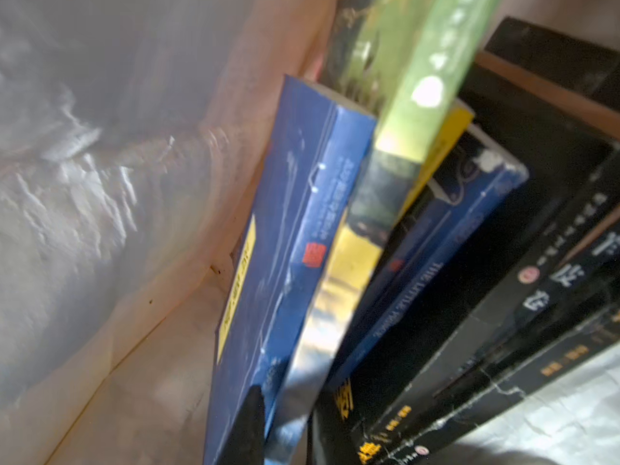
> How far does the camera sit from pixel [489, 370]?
It's about 150 mm away.
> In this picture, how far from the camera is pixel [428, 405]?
162 mm from the camera.
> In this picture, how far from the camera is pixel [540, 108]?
Maybe 137 mm.
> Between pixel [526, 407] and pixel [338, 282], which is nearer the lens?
The nearer one is pixel [338, 282].
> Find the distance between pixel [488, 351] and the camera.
It's roughly 149 mm from the lens.
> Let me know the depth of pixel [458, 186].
About 132 mm.
